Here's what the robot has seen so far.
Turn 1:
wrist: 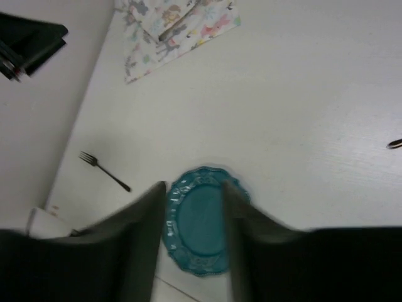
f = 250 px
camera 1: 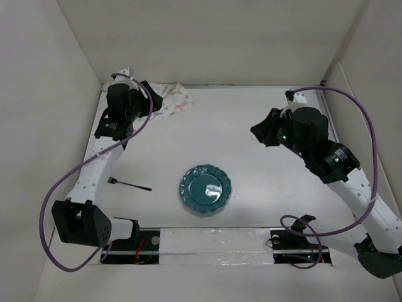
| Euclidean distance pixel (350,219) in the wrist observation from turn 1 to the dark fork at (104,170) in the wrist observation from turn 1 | 22.4 inches |
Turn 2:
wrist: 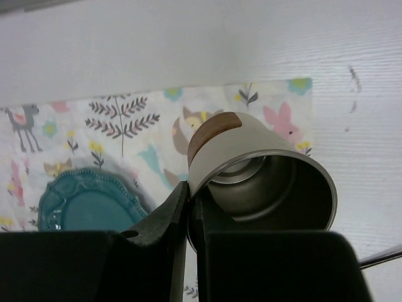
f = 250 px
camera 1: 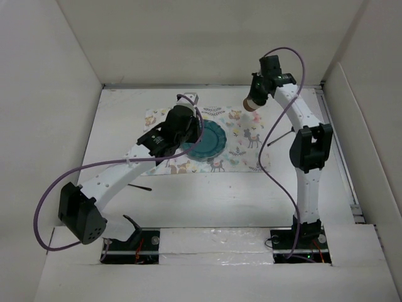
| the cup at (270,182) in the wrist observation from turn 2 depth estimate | 7.0 inches |
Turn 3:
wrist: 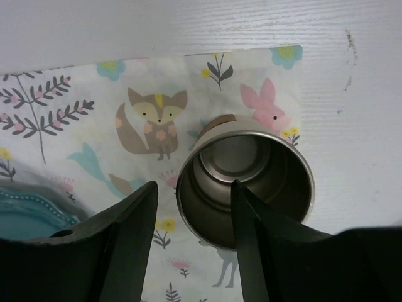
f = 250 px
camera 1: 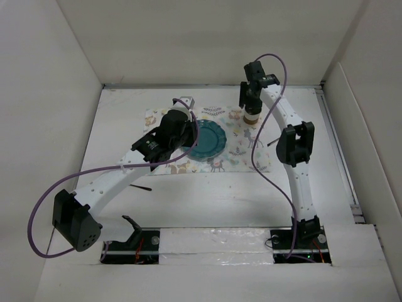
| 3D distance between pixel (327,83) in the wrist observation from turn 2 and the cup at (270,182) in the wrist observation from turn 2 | 5.3 inches |
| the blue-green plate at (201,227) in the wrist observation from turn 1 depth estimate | 19.3 inches |
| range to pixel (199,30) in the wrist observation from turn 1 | 24.6 inches |
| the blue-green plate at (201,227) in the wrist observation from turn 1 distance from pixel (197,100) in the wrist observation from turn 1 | 11.0 inches |
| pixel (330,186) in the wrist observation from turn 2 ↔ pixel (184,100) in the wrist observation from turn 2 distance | 7.9 inches |
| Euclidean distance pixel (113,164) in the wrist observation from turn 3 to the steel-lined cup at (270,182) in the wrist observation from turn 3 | 5.5 inches |
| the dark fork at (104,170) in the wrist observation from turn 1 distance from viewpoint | 26.0 inches |
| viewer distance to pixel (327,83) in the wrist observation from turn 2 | 9.6 inches |
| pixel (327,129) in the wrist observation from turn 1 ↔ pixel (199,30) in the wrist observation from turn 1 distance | 15.8 inches |
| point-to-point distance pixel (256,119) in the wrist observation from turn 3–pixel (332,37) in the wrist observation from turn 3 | 3.3 inches |
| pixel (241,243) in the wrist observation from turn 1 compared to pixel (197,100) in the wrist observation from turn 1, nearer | pixel (241,243) in the wrist observation from turn 1 |
